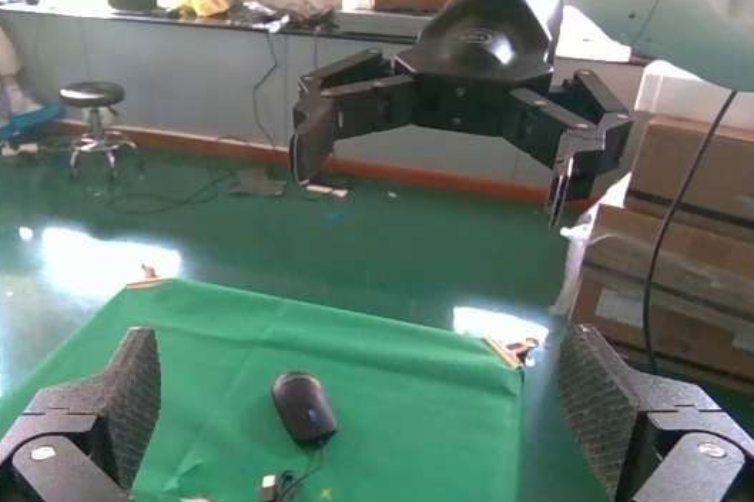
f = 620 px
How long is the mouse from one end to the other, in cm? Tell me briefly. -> Probably 9.2 cm.
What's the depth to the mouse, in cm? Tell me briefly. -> Maybe 70.9 cm.
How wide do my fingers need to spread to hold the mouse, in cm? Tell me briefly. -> About 5.9 cm across.
